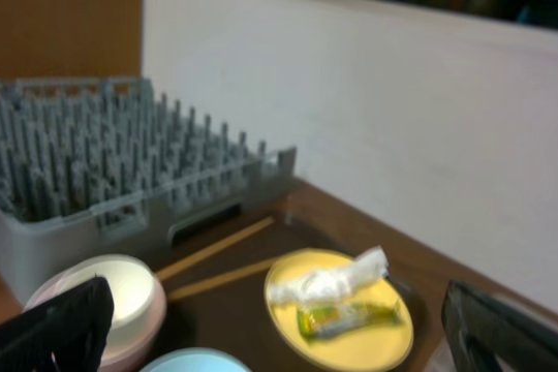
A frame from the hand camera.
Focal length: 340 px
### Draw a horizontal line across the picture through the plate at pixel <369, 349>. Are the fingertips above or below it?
Above

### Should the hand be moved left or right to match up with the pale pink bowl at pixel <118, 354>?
Left

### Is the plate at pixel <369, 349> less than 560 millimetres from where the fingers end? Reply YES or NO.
YES

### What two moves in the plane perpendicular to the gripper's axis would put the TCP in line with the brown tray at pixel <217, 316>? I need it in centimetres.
6.5 centimetres left, 22.8 centimetres down

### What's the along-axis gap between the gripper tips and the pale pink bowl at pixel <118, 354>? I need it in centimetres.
12.2 centimetres

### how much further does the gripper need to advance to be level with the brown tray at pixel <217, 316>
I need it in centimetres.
21.6 centimetres

